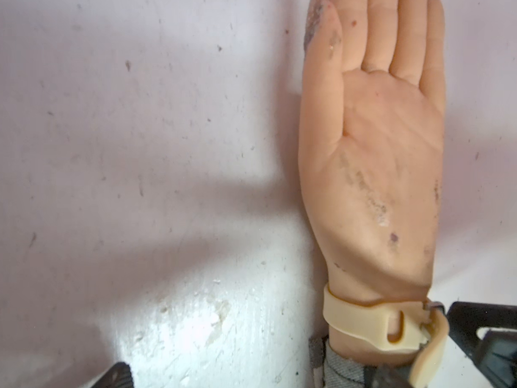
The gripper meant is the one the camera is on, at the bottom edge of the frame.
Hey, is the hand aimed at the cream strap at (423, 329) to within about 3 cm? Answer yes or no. no
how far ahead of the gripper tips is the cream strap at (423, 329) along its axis Close to 3.4 cm.
